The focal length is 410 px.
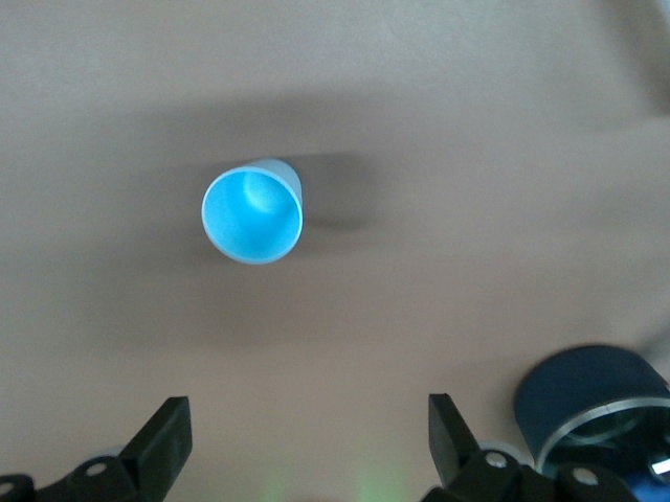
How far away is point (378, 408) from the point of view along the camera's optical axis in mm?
494

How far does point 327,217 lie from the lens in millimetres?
394

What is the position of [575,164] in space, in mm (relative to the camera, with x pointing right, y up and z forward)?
(214, 79, 361)

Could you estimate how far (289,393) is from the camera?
0.490 metres

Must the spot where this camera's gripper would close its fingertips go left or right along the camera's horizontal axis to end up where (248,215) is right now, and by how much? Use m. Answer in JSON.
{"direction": "left", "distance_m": 0.072}

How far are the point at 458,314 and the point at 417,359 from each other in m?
0.073

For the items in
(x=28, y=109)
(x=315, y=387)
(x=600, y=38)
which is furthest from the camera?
(x=315, y=387)

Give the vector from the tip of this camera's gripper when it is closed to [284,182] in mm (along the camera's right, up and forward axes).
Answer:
(-29, 112, 138)

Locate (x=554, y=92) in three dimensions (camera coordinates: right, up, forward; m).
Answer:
(0.182, 0.135, 0.337)

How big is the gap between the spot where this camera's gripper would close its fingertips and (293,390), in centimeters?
34.3

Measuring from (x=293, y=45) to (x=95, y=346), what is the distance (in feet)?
1.318

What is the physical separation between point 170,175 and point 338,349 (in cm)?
25.5

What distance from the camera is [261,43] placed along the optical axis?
0.332 m

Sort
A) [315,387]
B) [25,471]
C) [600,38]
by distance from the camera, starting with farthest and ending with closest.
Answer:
[25,471], [315,387], [600,38]

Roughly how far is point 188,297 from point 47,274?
0.155 metres

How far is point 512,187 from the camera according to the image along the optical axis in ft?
1.224

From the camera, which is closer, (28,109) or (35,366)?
(28,109)

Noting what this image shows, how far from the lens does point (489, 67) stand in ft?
1.088

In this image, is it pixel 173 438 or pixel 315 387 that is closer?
pixel 173 438

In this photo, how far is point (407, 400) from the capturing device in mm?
486

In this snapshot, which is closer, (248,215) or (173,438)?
(173,438)

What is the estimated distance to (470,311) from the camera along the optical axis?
43.1 cm

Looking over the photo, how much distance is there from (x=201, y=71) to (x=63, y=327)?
336 mm

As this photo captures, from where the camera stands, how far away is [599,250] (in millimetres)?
395

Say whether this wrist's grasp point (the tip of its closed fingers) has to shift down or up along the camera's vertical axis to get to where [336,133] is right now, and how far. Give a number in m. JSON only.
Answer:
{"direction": "up", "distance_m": 0.166}

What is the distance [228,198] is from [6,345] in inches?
14.06

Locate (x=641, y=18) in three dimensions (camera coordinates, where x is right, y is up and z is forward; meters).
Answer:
(0.236, 0.182, 0.313)
